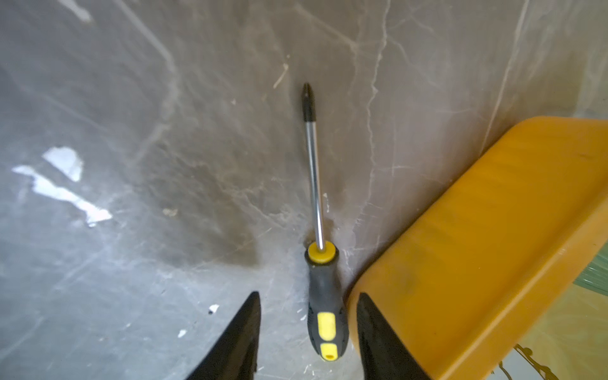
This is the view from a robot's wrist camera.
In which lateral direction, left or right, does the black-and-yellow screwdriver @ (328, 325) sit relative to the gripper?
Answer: It's right for the black-and-yellow screwdriver.
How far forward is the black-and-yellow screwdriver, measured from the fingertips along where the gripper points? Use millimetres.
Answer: Approximately 11 mm.
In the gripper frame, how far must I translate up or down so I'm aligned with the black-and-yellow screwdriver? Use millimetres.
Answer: Roughly 33 mm down.
